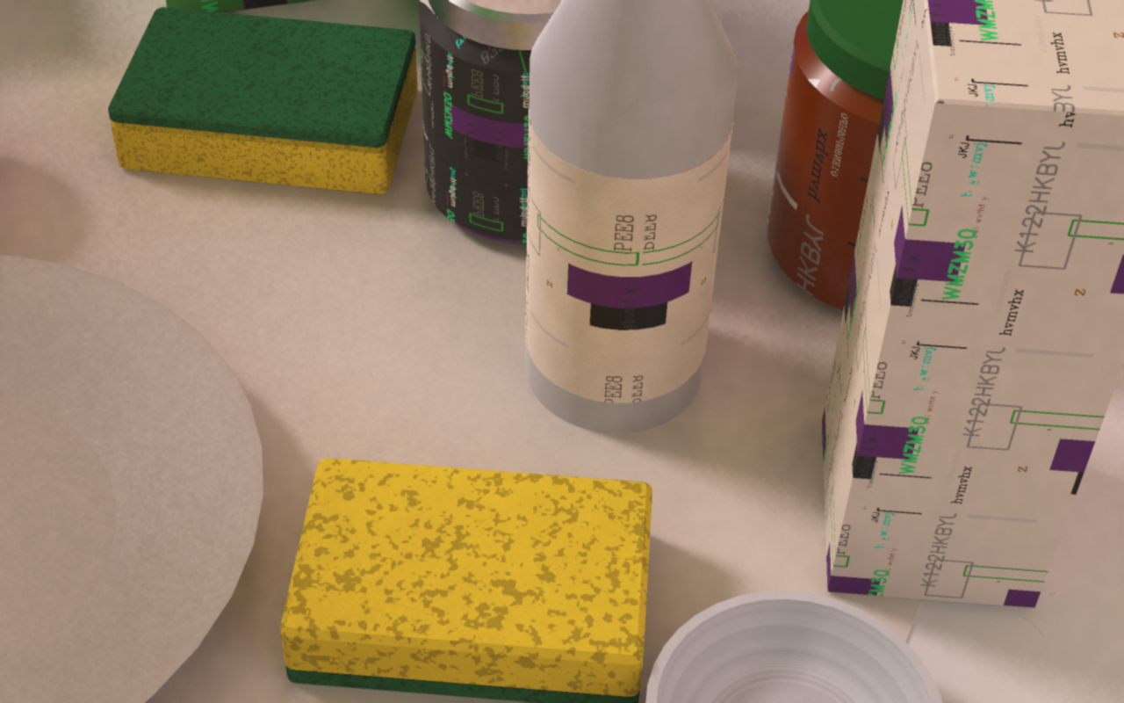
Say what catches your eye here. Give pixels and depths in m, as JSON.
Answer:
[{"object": "sponge", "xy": [470, 583], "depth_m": 0.516}]

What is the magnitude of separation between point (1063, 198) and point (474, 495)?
20.1 centimetres

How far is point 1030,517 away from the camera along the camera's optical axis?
20.30 inches

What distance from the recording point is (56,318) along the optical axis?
602 mm

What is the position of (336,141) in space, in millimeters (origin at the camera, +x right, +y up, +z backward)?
(-83, 77, -655)

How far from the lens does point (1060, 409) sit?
48.2cm

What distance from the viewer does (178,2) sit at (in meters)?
0.742

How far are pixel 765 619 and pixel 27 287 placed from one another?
276 millimetres

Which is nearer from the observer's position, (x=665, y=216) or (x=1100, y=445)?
(x=665, y=216)

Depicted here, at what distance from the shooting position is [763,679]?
0.521m

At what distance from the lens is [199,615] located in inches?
20.16

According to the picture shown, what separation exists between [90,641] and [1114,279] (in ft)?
0.997

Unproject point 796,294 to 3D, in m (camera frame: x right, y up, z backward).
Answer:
(0.085, 0.020, -0.641)

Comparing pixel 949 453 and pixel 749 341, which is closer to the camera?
pixel 949 453

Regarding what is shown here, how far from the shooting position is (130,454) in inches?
22.50

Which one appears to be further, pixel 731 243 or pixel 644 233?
pixel 731 243

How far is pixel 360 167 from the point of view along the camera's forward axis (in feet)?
2.174

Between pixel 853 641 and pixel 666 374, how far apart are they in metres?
0.110
